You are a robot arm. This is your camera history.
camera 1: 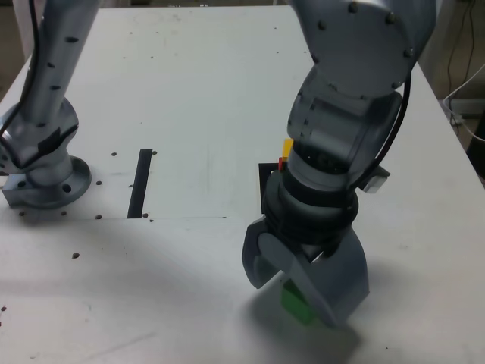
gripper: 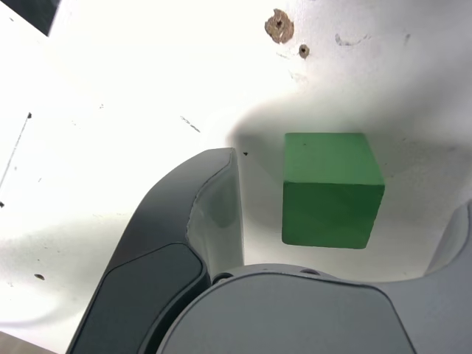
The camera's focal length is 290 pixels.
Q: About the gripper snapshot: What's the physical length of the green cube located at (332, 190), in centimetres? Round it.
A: 6 cm
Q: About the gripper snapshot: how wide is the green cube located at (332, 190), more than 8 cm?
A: no
